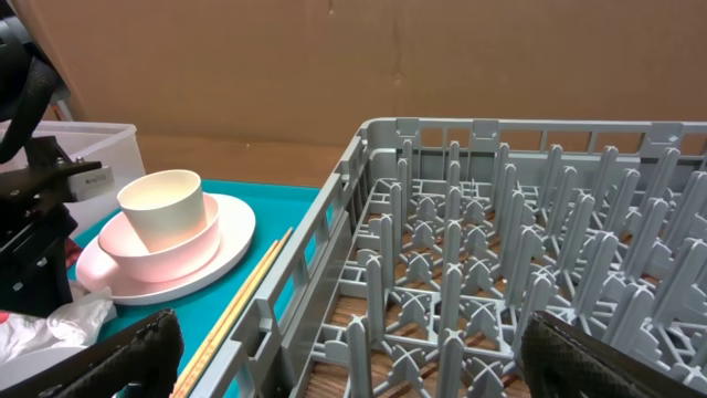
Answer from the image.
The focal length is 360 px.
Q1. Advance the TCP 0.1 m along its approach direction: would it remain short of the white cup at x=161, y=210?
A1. Yes.

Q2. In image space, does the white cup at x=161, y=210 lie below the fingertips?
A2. No.

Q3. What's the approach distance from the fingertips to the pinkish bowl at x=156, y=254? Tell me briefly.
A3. It's 0.206 m.

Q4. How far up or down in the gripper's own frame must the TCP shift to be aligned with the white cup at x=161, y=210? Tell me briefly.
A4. You'd move 0.073 m down.

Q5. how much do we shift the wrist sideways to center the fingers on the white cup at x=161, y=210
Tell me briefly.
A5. 0.171 m left, approximately.

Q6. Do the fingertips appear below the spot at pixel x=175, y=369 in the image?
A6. No.

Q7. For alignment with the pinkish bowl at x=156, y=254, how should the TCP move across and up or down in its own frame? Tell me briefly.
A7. It's 0.181 m left and 0.115 m down.

